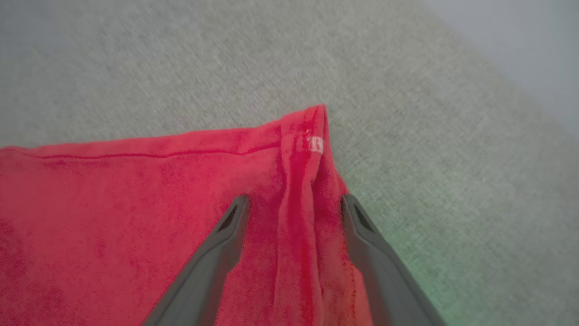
point (43, 267)/point (319, 27) farther from lens = Point (319, 27).
camera-to-point (348, 49) distance = 16cm.
camera depth of point (368, 195) = 13cm.
distance from camera to point (412, 214) = 13cm.
point (531, 151) camera range = 15cm.
point (518, 246) distance from viewpoint = 13cm.
